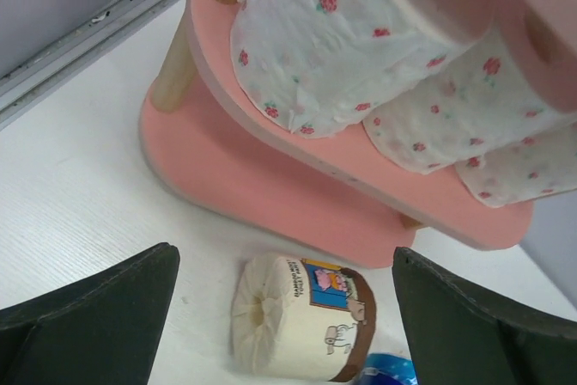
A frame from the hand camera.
### Ignoring left-right and up-down, how far ahead of the fingers along the gripper's pointing direction is the metal rail in centimeters?
Still 25.2 centimetres.

### how far is the beige roll in front of gripper along the direction its pointing
Give it in centimeters.
Approximately 5.3 centimetres.

### Relative to the hand, does the beige roll fall on the left or right?
My answer: right.

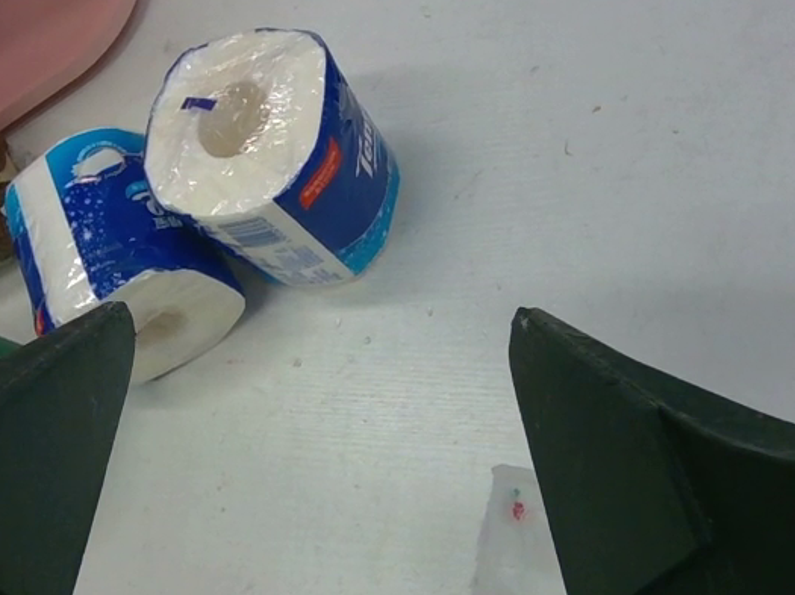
### Ignoring left-right and up-down, how far ahead of the fingers along the gripper's pointing direction is the upright blue roll near <271, 155> in centimeters?
Still 13.8 centimetres.

### Relative to the hand, does the upright blue roll near <271, 155> fall on the left or right?
My answer: left.

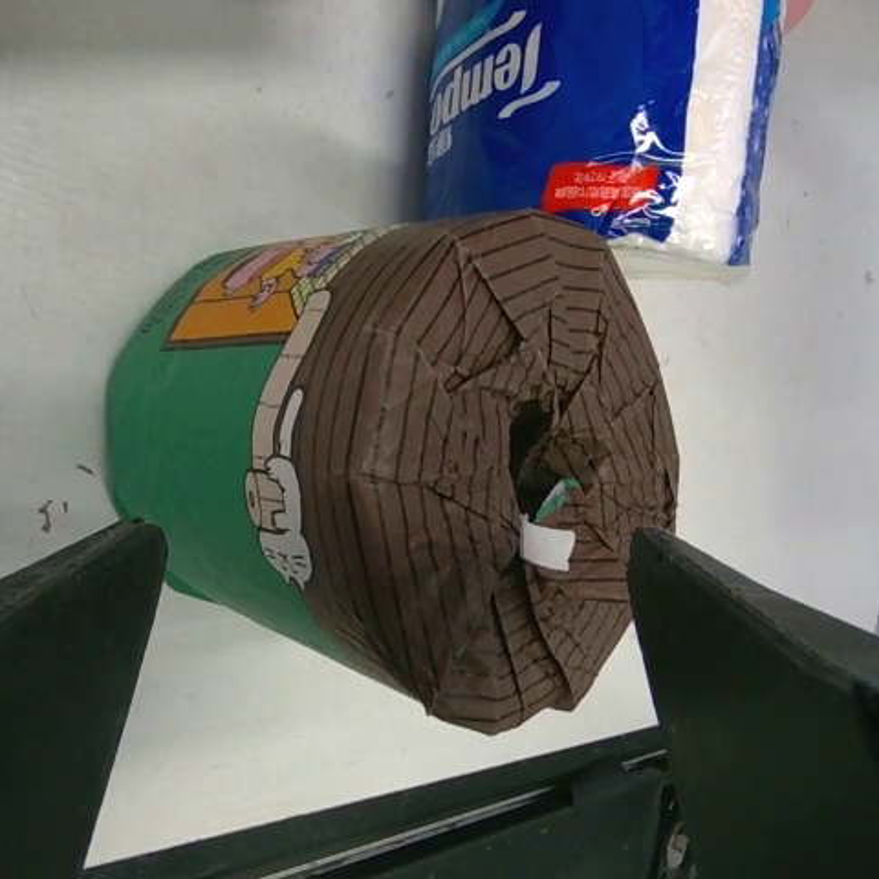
### Ignoring left-right and up-down, how far ahead of the fingers along the gripper's pointing direction is the green roll in centimeters?
Still 1.0 centimetres.

